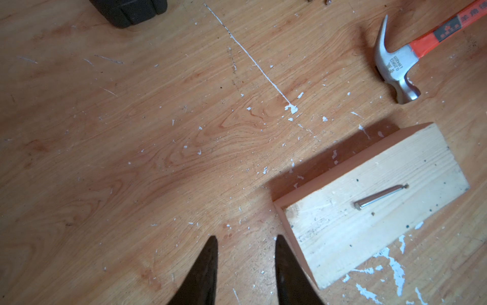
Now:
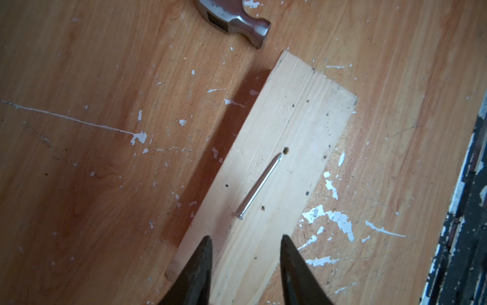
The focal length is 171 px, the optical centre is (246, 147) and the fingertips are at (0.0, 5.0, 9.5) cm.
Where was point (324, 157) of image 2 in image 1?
[430, 210]
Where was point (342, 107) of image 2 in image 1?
[456, 185]
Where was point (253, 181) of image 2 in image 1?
[375, 190]
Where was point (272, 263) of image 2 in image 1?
[359, 258]
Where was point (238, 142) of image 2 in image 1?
[379, 157]
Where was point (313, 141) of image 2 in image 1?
[427, 193]
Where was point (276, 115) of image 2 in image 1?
[411, 158]
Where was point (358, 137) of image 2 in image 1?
[438, 218]
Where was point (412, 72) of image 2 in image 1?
out of view
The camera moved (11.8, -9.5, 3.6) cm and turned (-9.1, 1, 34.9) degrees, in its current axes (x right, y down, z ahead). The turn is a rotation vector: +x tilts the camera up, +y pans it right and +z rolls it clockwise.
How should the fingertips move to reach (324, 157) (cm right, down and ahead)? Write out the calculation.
Same point in image 1: (430, 210)
Lens distortion: small
Corrected for the turn = (430, 210) rotated by (9.1, -1, -34.9) degrees = (420, 69)
Disparity in x = 420 − 324 = 96 px
Pixels from centre = 420 − 246 = 174 px
Depth = (focal length × move right − pixels from centre × move ahead) / disparity = (171 × 11.8 − 174 × 3.6) / 96 = (2017.8 − 626.4) / 96 = 1391.4 / 96 = 14.5 cm
Right of the camera = (x − centre x) × depth / focal length = (324 − 246) × 14.5 / 171 = 6.6 cm
Down from the camera = (y − centre y) × depth / focal length = (157 − 147) × 14.5 / 171 = 0.8 cm
Offset = (right, down, depth) − fingertips = (6.6, 0.8, 14.5) − (0.0, 5.0, 9.5) = (6.6, -4.2, 5.0) cm
Would closing now pinch that exact spot? no
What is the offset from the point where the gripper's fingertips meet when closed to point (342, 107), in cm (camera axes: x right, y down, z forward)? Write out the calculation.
Same point in image 1: (456, 185)
Lens distortion: small
Corrected for the turn = (456, 185) rotated by (9.1, -1, -34.9) degrees = (432, 31)
Disparity in x = 432 − 342 = 90 px
Pixels from centre = 432 − 246 = 186 px
Depth = (focal length × move right − pixels from centre × move ahead) / disparity = (171 × 11.8 − 186 × 3.6) / 90 = (2017.8 − 669.6) / 90 = 1348.2 / 90 = 15.0 cm
Right of the camera ≈ 8.4 cm
Down from the camera ≈ -3.3 cm
Offset = (right, down, depth) − fingertips = (8.4, -3.3, 15.0) − (0.0, 5.0, 9.5) = (8.4, -8.3, 5.5) cm
Would closing now pinch that exact spot? no
